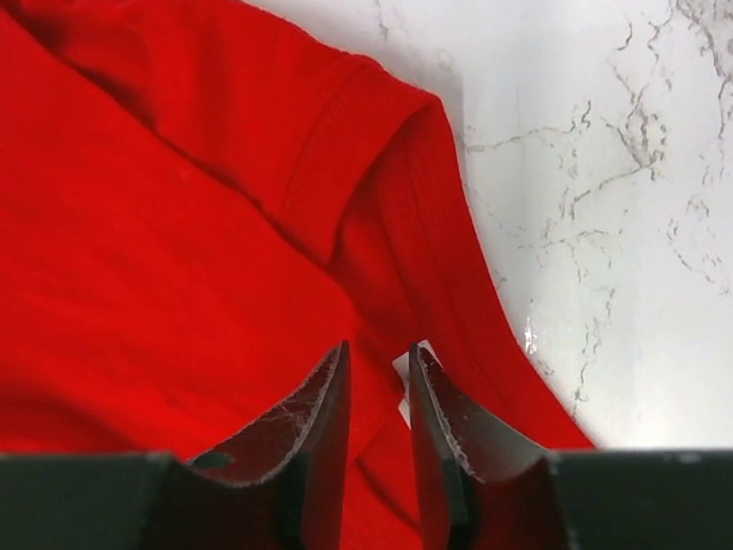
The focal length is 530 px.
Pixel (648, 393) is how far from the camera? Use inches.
6.2
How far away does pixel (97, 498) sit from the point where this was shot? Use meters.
0.033
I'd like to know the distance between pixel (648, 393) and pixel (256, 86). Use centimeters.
15.2
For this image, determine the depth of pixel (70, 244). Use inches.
7.2
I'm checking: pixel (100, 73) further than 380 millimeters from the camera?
no
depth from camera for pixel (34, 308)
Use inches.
7.5
